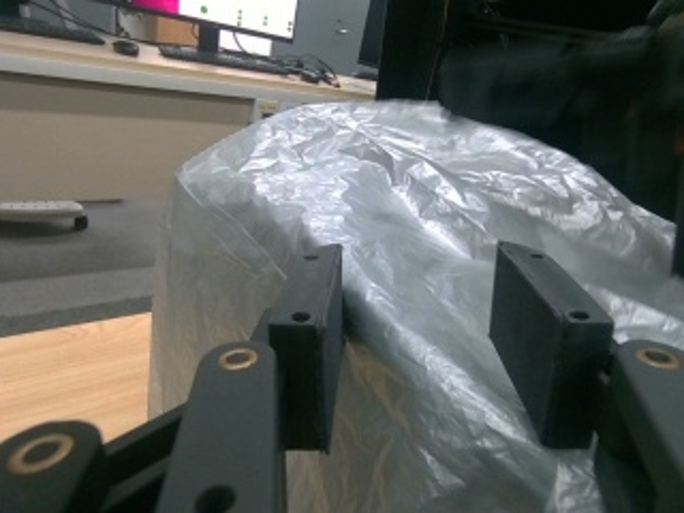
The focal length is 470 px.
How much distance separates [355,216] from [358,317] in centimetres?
5.0

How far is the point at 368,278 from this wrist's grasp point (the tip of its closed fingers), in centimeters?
1.1

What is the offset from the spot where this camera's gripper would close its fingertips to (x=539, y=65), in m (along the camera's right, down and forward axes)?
(0.051, -0.073, 0.042)

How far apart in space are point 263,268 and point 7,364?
413 mm

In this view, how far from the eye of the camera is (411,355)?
94 millimetres

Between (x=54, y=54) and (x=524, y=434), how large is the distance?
59.54 inches

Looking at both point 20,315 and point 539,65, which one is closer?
point 539,65

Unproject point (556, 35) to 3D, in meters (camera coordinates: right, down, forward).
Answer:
(0.575, -0.593, 1.199)

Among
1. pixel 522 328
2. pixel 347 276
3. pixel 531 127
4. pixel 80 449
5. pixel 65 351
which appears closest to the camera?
pixel 80 449

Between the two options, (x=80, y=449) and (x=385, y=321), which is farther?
(x=385, y=321)

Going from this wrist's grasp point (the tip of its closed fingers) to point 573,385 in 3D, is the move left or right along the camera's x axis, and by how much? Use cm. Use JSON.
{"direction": "right", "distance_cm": 2.1}

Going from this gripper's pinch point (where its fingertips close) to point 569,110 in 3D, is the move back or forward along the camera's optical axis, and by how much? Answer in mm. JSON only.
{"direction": "forward", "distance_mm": 48}

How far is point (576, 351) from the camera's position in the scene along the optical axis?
0.072m

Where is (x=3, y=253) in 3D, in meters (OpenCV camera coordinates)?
(-1.194, -0.012, 1.712)

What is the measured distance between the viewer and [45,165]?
1.354 m

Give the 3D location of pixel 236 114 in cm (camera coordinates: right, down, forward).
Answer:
(-34.2, -46.3, 153.5)

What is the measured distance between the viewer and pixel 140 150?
1449 millimetres

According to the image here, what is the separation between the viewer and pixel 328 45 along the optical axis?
4.190m

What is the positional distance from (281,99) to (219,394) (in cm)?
161.7

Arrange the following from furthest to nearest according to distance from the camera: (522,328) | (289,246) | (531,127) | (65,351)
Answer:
(65,351) > (531,127) > (289,246) > (522,328)

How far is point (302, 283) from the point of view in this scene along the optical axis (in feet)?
0.295

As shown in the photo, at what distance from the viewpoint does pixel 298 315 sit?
7.9 centimetres

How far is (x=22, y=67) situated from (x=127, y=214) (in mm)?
1001

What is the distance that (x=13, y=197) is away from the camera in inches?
53.46

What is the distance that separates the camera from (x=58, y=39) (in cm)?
140.3

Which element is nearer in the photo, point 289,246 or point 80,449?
point 80,449

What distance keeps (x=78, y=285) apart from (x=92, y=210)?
62.9cm
